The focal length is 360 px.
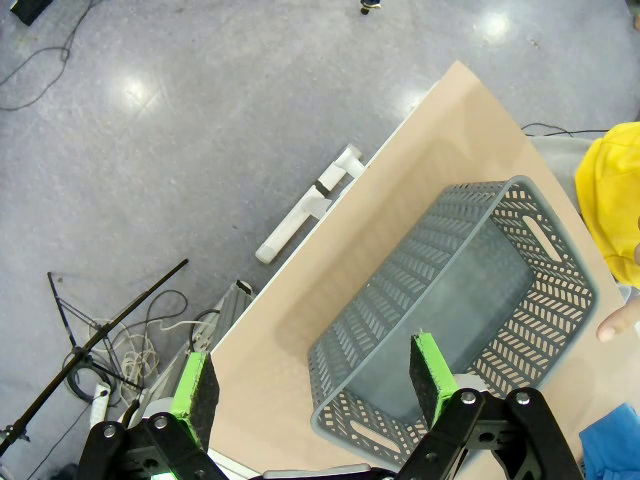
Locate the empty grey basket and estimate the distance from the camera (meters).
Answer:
(466, 300), 0.437 meters

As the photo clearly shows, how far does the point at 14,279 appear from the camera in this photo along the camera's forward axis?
1.122 meters

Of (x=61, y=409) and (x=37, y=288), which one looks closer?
(x=37, y=288)

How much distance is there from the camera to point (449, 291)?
0.429 meters

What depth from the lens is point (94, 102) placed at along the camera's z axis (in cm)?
106.3

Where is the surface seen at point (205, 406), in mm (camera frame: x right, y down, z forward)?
(-40, 57, 114)

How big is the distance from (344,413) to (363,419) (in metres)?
0.036

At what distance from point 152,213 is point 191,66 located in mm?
537

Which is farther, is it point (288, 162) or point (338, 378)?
point (288, 162)

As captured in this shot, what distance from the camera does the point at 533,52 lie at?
130.7cm

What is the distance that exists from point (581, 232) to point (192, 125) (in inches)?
45.61

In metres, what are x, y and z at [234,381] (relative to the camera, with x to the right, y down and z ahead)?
(-0.104, 0.170, 0.412)

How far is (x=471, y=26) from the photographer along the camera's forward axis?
124.1 cm

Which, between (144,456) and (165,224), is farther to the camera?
(165,224)

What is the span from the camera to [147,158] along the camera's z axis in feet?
3.752

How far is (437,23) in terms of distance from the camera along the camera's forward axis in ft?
3.993

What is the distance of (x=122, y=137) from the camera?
3.647ft

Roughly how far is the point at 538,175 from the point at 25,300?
5.683 ft
